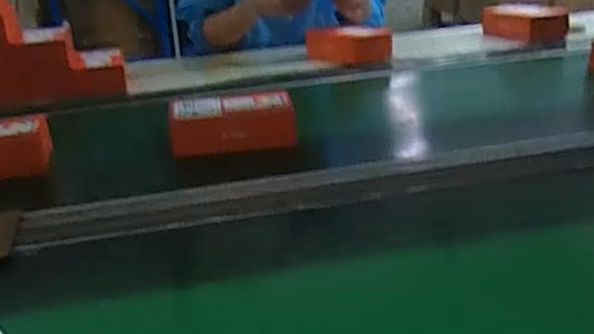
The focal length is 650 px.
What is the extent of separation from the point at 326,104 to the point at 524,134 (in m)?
0.467

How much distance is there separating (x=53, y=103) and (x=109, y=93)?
0.377 feet

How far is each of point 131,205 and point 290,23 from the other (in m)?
0.867

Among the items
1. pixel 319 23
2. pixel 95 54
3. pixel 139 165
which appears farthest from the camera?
pixel 319 23

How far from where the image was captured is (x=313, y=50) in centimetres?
140.0

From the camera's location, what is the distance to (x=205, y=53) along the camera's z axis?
1609mm

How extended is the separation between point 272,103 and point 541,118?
31.35 inches

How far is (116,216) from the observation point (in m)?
0.804

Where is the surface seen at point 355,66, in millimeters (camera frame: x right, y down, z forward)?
(121, -211, 1381)

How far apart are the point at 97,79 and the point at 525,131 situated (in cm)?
96.5

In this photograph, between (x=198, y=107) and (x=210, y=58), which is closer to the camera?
(x=198, y=107)

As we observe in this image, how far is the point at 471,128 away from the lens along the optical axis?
160.0cm

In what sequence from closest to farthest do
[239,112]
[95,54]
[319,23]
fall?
[239,112] < [95,54] < [319,23]

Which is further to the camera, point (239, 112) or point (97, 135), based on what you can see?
point (97, 135)

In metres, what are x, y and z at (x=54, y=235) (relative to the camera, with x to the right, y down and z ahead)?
(-0.287, 0.081, 0.752)

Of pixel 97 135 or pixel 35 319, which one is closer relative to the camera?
pixel 35 319

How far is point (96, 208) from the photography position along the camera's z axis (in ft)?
2.696

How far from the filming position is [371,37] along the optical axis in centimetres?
135.7

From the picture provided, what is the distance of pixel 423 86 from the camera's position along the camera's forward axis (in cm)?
162.2

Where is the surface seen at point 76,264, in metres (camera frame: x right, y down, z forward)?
(-0.260, 0.116, 0.750)

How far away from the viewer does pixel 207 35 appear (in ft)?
5.040

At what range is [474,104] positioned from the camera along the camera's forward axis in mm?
1575

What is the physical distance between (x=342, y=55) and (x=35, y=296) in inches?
33.38
